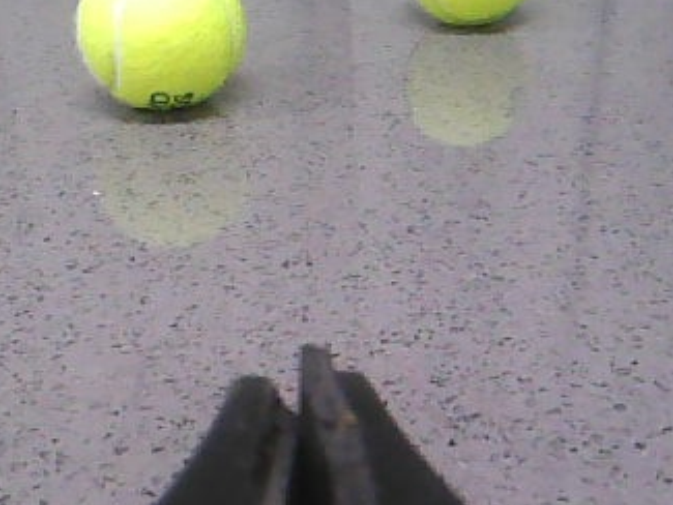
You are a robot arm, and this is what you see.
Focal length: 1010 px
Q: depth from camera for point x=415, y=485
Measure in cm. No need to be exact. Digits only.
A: 9
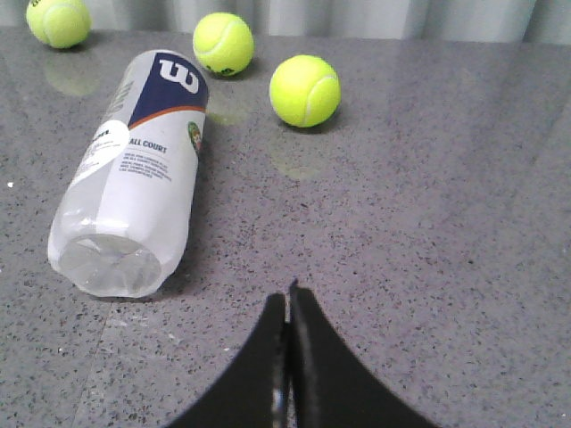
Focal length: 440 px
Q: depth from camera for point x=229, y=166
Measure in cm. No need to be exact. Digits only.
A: 38
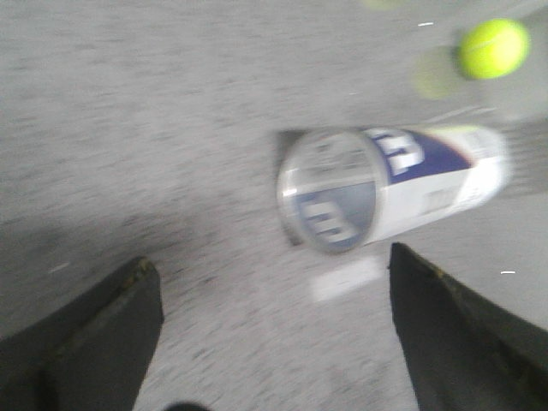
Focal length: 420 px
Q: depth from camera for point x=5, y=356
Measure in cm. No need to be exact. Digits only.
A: 7
